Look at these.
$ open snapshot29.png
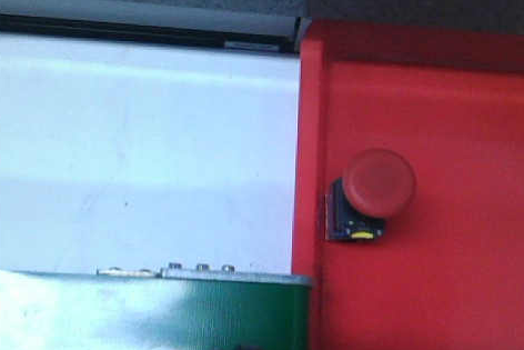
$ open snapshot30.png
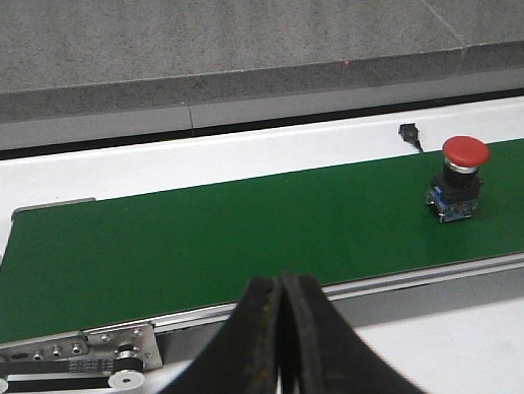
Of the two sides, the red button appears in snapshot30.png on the right.
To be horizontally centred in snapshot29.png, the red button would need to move left.
